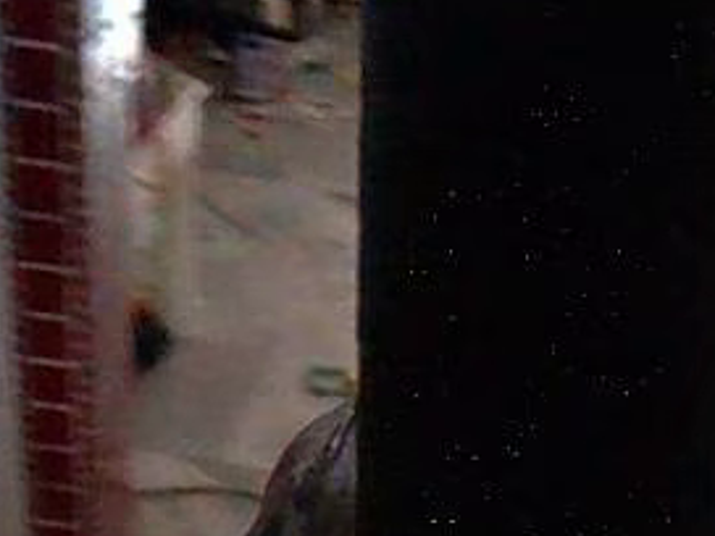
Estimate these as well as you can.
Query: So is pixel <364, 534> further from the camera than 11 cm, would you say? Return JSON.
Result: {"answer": false}
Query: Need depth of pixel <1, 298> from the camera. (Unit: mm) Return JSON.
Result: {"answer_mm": 953}
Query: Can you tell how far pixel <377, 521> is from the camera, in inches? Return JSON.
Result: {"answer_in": 2.4}
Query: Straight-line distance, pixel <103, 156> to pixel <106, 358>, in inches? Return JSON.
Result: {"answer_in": 8.0}
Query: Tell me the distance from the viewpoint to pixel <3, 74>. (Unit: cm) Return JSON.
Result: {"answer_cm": 87.0}
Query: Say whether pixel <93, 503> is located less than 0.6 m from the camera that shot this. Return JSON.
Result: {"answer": false}
